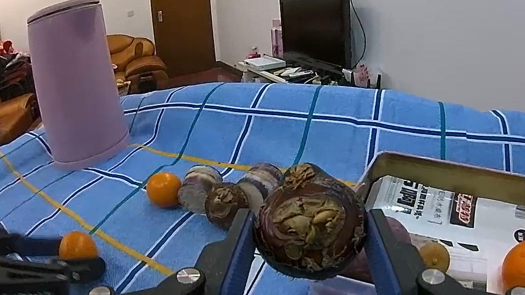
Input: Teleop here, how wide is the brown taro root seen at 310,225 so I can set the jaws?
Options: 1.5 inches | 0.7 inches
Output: 1.5 inches
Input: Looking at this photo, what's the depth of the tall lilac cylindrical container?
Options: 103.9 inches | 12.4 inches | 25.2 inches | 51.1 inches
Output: 12.4 inches
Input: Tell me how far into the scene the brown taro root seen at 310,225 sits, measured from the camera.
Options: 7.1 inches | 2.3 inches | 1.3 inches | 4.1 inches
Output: 4.1 inches
